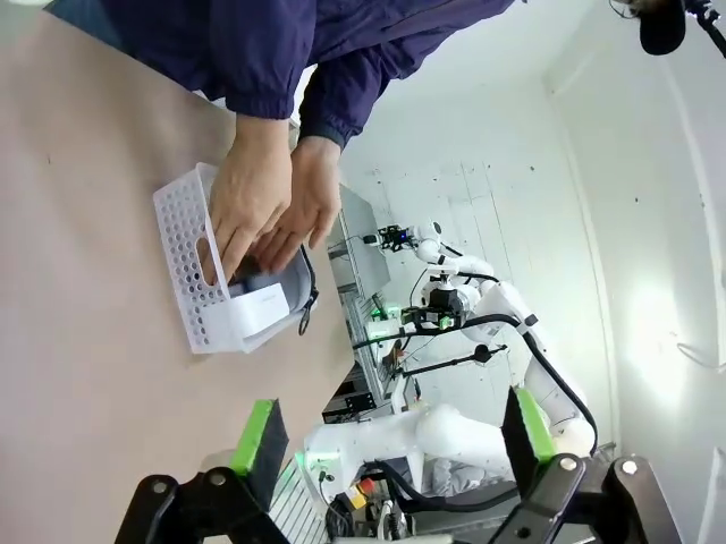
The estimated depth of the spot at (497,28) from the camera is 2.40 m.
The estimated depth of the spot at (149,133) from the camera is 0.43 m.
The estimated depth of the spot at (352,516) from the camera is 1.03 m.
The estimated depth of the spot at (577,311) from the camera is 3.22 m.
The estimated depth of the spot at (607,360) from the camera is 3.18 m.
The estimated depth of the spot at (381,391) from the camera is 1.98 m.
